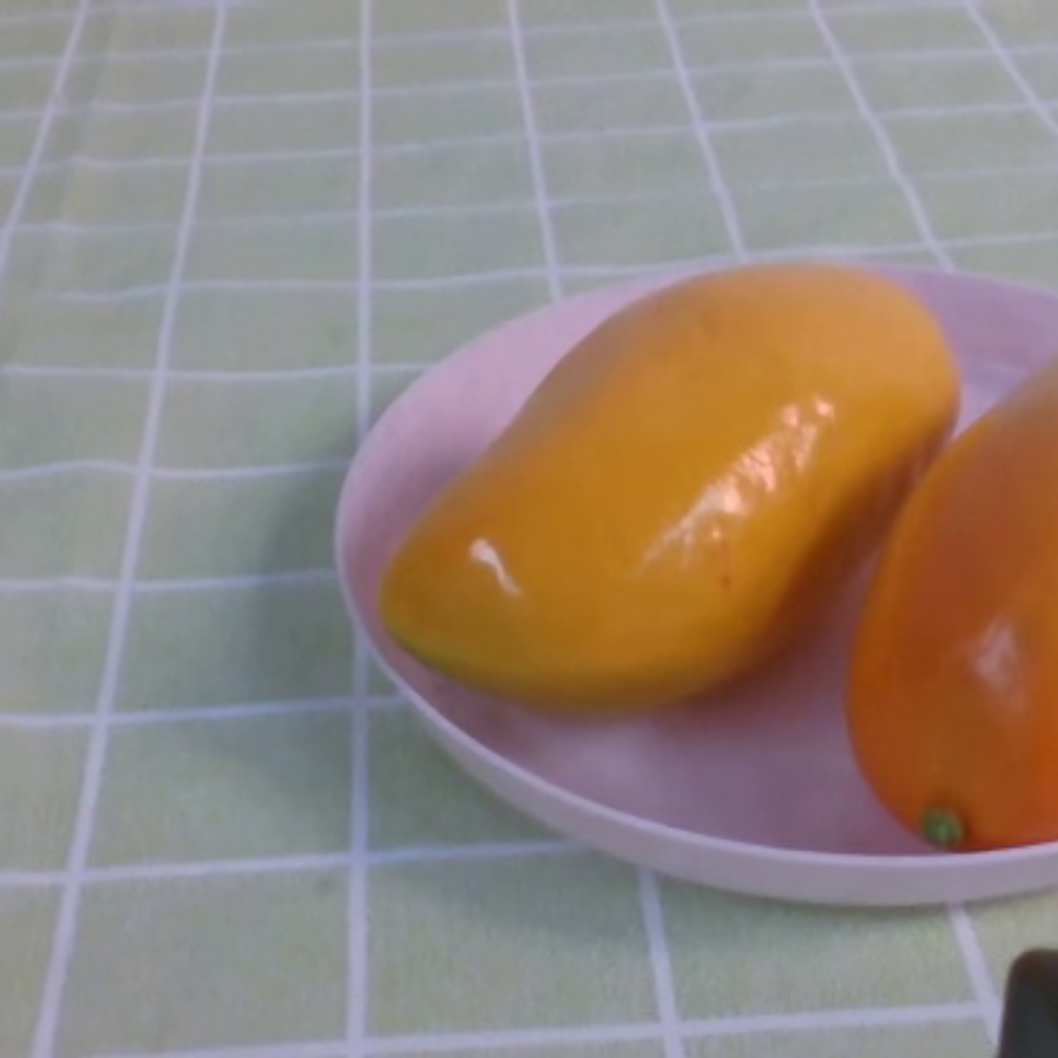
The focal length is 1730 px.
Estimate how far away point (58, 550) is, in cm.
35.3
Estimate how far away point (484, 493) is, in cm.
28.3
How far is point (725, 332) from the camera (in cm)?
29.2
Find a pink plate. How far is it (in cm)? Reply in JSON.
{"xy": [734, 792], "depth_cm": 29.0}
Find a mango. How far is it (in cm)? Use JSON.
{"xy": [708, 461], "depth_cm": 27.7}
